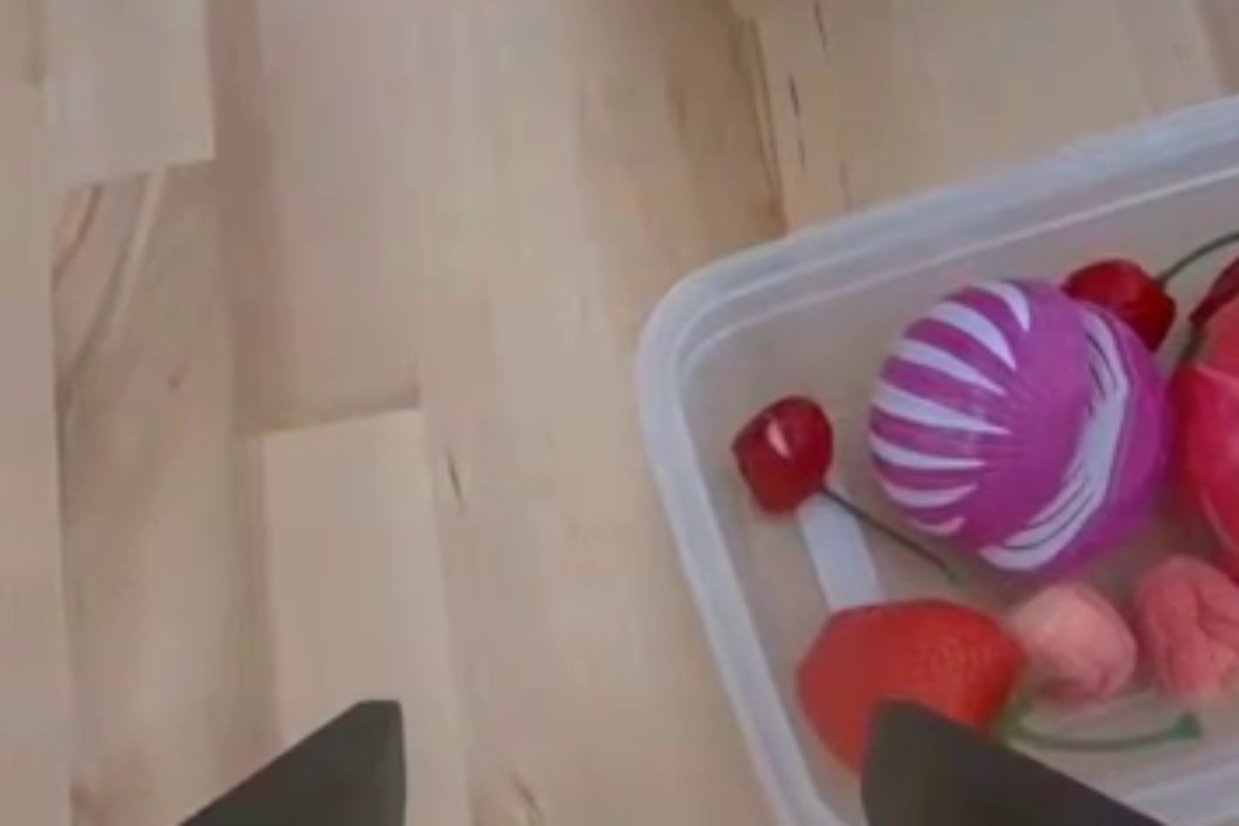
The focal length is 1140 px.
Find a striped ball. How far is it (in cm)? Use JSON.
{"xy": [1016, 425], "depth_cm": 21.2}
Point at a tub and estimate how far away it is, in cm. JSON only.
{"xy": [736, 327], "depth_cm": 26.9}
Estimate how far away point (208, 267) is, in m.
0.29
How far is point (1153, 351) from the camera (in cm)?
23.9
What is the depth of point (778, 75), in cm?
28.5
